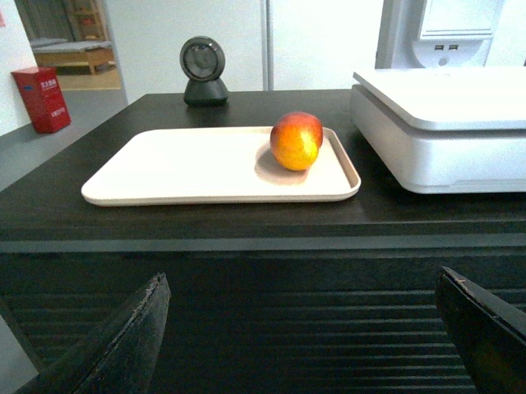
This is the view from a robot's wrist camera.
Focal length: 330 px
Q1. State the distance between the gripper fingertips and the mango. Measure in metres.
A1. 0.29

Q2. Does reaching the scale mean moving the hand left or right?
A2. right

